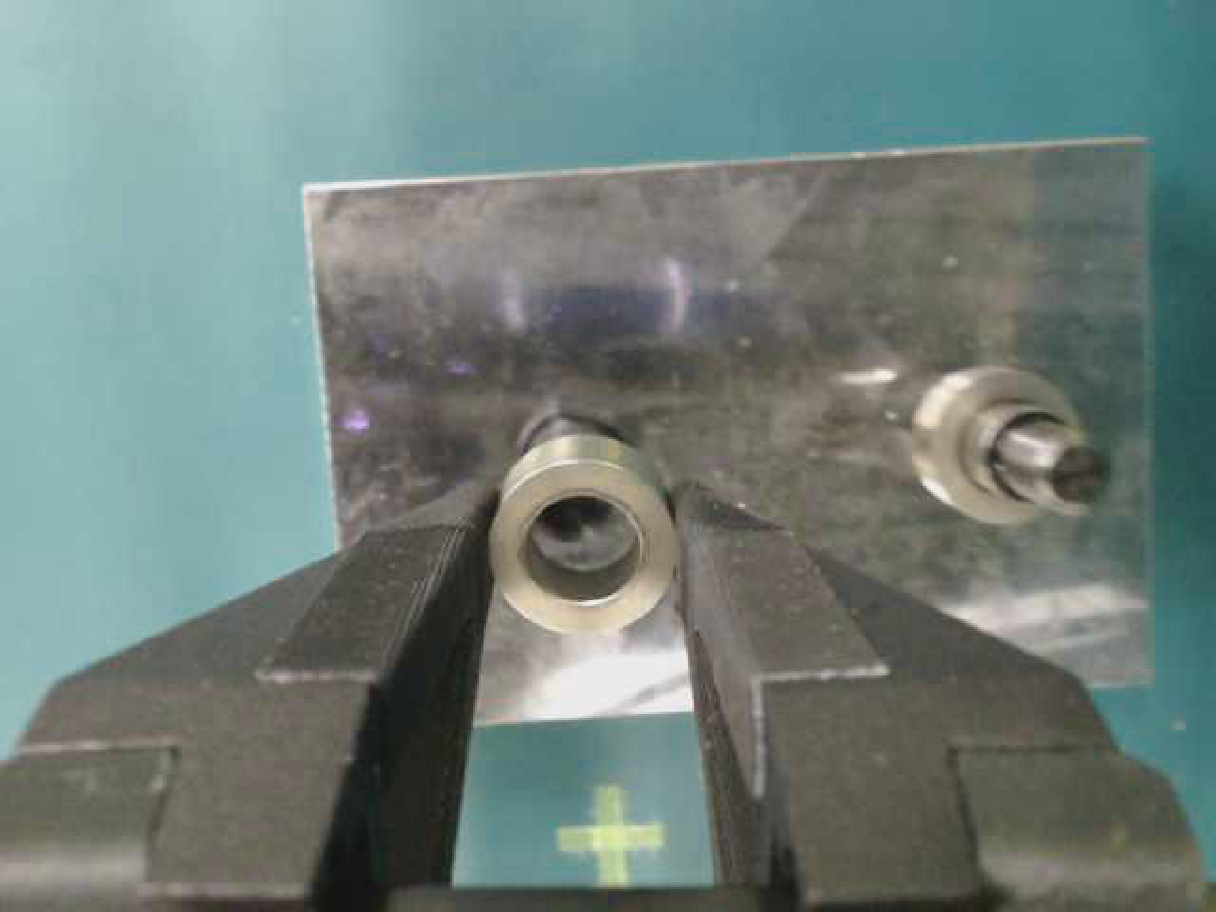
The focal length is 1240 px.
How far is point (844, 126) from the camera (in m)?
0.241
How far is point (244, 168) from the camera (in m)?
0.241
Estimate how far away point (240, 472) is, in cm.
24.9
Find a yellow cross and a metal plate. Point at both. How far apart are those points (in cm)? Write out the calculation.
Yellow cross: pixel (610, 836), depth ≈ 26.1 cm
Metal plate: pixel (753, 308), depth ≈ 22.2 cm
Difference in the image plane ≈ 10.9 cm
Depth difference = 26.1 - 22.2 = 3.9 cm
Total distance = √(difference in the image plane² + depth difference²) = √(10.9² + 3.9²) = 11.6 cm
